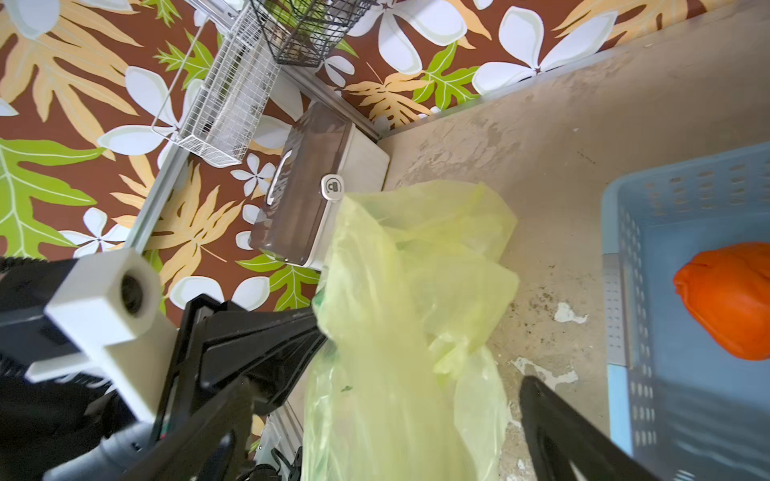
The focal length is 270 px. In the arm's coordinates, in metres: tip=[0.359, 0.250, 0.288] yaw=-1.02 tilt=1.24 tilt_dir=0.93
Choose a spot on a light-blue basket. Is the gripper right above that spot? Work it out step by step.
Light-blue basket: at (688, 395)
Going straight down, the gripper lands at: (603, 426)
Error right in the image: about 0.066 m
Error up in the image: about 0.019 m
Image right, in the arm's axes = (cos(yaw), sin(yaw)) = (cos(-1.02), sin(-1.02)) = (0.523, -0.852)
Image up, in the arm's axes = (-sin(yaw), cos(yaw)) = (0.852, 0.523)
Move = error right * image right + error up * image up = 0.066 * (0.523, -0.852) + 0.019 * (0.852, 0.523) = (0.051, -0.046) m
Goal = tip + move = (0.359, 0.250) + (0.051, -0.046) = (0.410, 0.204) m
Distance to move = sqrt(0.051^2 + (-0.046)^2) = 0.069 m
Lined up (within 0.02 m)? 0.069 >= 0.02, so no
